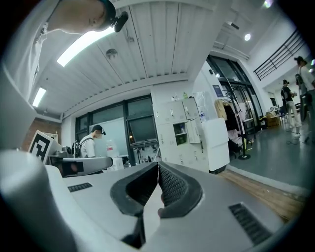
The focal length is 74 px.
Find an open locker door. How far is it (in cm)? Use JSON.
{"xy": [193, 131], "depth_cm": 122.5}
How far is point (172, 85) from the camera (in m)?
2.026
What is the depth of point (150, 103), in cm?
238.5
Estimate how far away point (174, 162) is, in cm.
127.8
